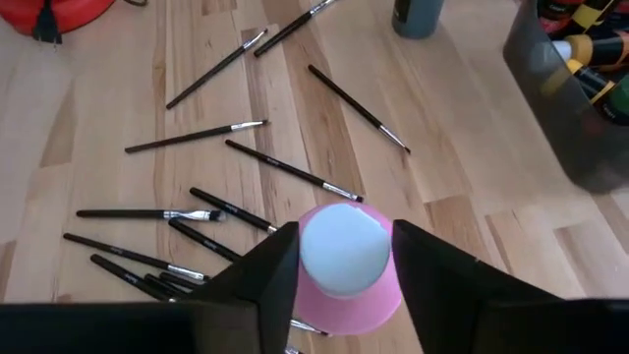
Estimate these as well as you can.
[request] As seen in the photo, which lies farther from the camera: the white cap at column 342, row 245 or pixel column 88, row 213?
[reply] Pixel column 88, row 213
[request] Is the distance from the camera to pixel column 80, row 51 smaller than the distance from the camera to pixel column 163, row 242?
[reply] Nope
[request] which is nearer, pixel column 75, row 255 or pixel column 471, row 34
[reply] Pixel column 75, row 255
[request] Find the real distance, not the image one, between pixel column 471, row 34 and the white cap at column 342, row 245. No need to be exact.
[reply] 340 mm
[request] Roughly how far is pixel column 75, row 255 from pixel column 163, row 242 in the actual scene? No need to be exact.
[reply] 77 mm
